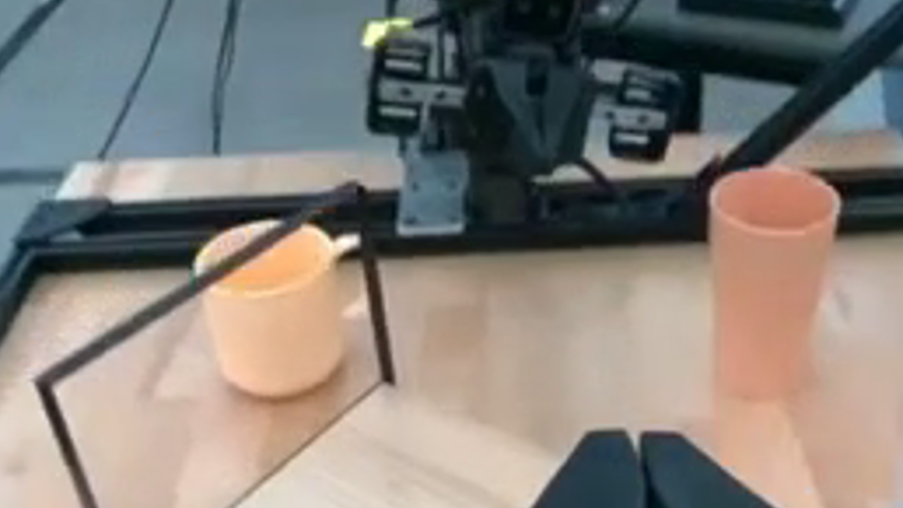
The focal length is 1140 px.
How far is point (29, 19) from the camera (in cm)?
363.9
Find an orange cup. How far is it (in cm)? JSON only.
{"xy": [778, 208], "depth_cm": 69.7}
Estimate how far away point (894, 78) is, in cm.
102.9
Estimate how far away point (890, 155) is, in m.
0.985
